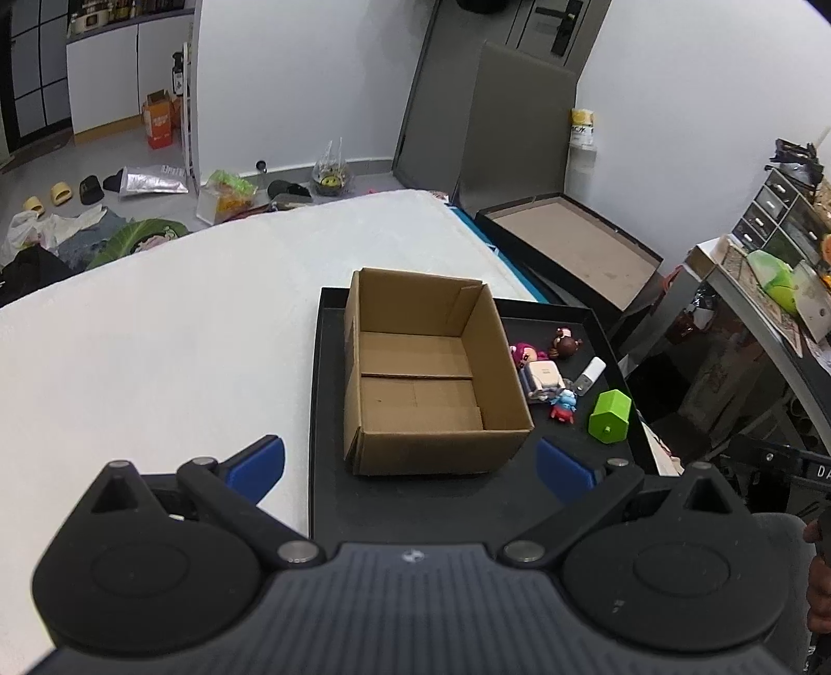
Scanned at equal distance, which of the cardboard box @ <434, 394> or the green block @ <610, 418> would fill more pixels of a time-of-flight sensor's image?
the cardboard box
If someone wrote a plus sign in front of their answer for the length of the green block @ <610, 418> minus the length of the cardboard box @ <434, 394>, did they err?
yes
